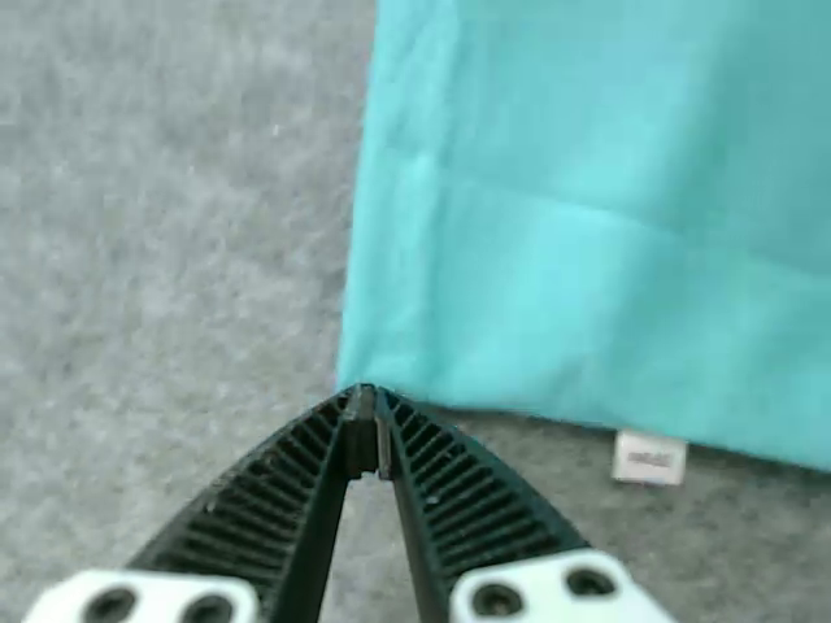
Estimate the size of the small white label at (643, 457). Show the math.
True size ≈ 1.5 cm
Endpoints: (614, 454), (685, 463)
Apparent size = √((685 − 614)² + (463 − 454)²) = 72 px
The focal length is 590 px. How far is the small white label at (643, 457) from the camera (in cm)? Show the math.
Depth = focal length × true size ÷ apparent size = 590 × 1.5 ÷ 72 = 12.3 cm
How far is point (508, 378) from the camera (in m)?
0.125
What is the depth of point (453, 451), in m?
0.102
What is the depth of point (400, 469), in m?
0.101
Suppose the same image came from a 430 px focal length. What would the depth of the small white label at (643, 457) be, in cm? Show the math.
Depth = focal length × true size ÷ apparent size = 430 × 1.5 ÷ 72 = 9.0 cm
